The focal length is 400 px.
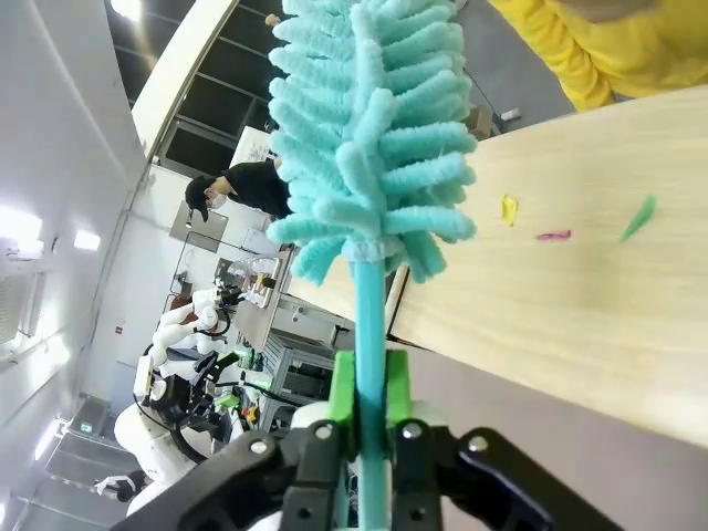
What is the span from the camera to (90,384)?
15.973 ft

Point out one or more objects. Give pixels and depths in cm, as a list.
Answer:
- duster [371,133]: 10.7 cm
- top board [575,321]: 21.1 cm

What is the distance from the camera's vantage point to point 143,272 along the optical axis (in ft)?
16.887

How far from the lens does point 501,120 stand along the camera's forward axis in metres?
2.229

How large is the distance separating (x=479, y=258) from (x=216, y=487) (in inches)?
10.63

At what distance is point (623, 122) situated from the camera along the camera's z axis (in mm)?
209

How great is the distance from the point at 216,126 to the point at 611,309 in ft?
19.403

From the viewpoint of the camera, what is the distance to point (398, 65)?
115 millimetres

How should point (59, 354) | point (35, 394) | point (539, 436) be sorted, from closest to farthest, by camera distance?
1. point (539, 436)
2. point (35, 394)
3. point (59, 354)

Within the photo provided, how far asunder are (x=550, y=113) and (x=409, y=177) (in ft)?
7.417

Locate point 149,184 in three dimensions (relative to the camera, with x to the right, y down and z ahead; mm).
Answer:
(-2909, -1279, 5095)

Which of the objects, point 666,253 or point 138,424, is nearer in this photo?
point 666,253

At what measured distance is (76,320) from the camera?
158.47 inches

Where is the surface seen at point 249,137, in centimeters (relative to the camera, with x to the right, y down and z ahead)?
(-119.3, -155.5, 428.2)

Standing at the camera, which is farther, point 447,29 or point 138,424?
point 138,424

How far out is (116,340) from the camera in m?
5.018

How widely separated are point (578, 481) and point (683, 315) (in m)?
0.436

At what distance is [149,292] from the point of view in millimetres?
5198
